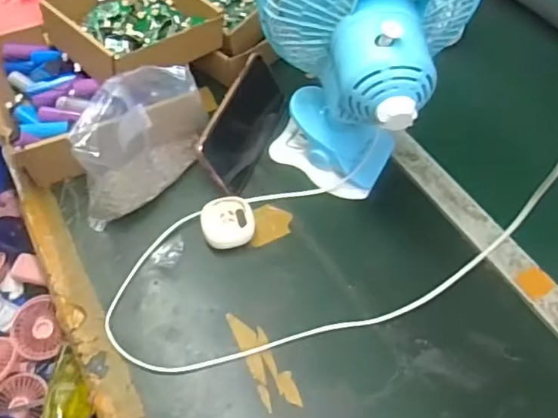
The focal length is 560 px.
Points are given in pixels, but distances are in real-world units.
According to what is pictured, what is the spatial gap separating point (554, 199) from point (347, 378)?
1.467 ft

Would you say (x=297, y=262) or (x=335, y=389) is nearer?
(x=335, y=389)

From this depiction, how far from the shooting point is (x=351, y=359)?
529 millimetres

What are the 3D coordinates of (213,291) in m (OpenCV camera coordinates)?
(-0.065, 0.082, 0.573)

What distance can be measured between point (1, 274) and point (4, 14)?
0.401 meters

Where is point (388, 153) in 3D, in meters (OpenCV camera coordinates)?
(0.128, -0.065, 0.647)

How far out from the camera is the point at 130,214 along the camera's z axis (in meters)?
0.612

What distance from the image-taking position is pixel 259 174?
64.7 centimetres

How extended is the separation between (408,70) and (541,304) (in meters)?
0.279

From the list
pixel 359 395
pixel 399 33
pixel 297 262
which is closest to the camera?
pixel 399 33

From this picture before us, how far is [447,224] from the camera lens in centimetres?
61.4

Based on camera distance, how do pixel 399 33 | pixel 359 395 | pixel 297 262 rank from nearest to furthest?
pixel 399 33 < pixel 359 395 < pixel 297 262

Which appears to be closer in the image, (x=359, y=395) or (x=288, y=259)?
(x=359, y=395)

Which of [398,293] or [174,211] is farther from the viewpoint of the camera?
[174,211]

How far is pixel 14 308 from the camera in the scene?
904 mm

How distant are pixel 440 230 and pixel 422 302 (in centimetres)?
9.7

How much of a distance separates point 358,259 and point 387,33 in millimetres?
240

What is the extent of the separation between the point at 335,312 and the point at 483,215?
0.202 m

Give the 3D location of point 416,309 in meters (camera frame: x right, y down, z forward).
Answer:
(0.134, 0.097, 0.551)

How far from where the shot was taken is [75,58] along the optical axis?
624mm

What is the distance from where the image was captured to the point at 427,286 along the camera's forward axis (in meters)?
0.555

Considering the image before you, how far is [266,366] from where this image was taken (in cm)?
52.7

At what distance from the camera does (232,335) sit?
546 mm
